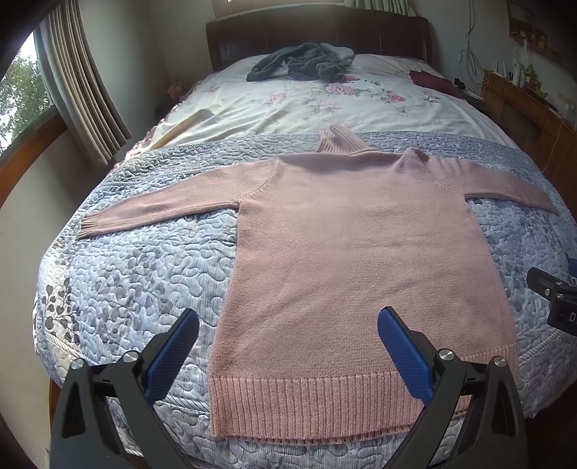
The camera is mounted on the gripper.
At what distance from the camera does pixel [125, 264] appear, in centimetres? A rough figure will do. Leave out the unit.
33

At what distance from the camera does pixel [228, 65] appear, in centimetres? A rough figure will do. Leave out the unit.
129

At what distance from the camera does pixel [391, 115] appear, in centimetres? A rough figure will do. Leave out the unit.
62

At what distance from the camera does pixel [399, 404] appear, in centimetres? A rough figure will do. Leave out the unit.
18

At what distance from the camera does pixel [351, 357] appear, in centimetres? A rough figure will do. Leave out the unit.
23

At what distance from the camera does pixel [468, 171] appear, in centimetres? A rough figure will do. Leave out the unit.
39

